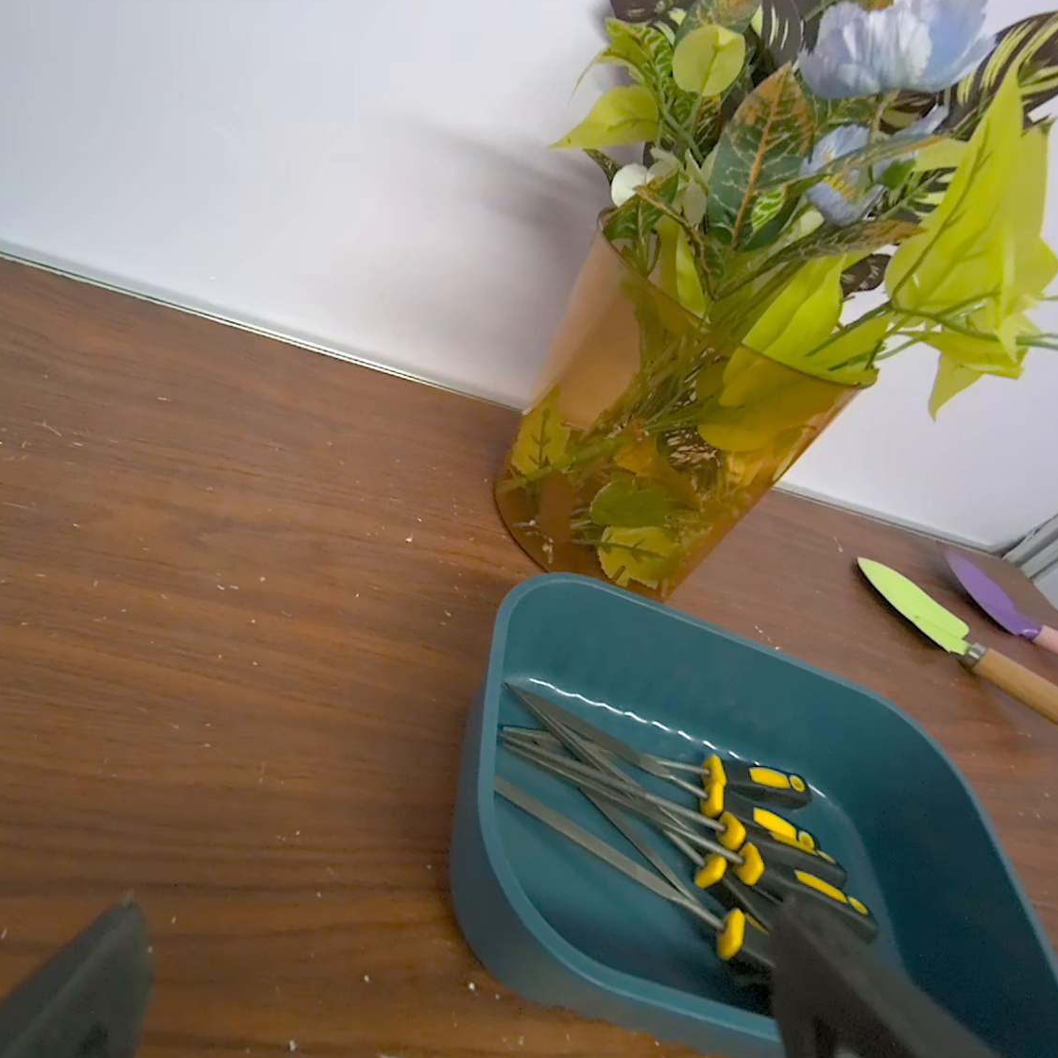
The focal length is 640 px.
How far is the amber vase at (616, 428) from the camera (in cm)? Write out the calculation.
Actual span ≈ 14.0 cm
Opposite edges: (540, 384), (752, 506)
Span in pixels = √((752 - 540)² + (506 - 384)²) = 245 px
Distance from the camera = focal length × actual span / span in pixels = 640 × 14.0 / 245 = 36.6 cm
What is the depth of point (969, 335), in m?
0.238
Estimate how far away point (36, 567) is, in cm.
27.8
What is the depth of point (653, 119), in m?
0.330
